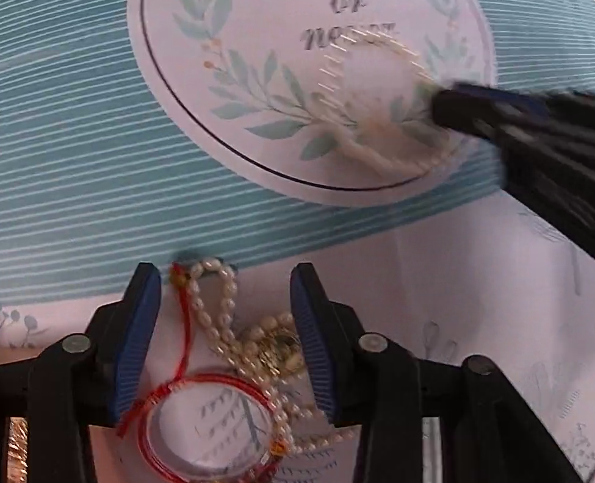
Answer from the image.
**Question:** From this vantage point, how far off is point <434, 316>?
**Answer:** 17.3 centimetres

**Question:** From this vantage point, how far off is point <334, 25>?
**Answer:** 16.1 centimetres

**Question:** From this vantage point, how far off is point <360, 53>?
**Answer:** 16.4 centimetres

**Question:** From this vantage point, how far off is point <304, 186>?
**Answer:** 15.6 centimetres

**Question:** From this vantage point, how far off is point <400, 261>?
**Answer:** 16.8 centimetres

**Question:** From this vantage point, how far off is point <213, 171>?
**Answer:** 14.7 centimetres

